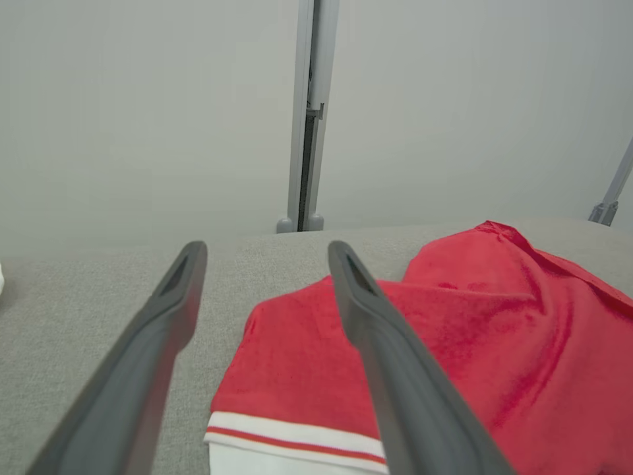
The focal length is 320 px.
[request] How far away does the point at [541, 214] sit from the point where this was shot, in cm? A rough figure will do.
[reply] 108
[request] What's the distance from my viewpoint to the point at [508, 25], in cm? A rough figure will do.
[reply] 76
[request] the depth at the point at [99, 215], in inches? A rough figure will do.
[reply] 25
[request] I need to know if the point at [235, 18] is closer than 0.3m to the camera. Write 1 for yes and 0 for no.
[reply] 0
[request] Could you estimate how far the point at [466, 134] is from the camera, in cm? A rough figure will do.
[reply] 86
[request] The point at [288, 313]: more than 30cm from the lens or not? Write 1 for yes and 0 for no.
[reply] 0
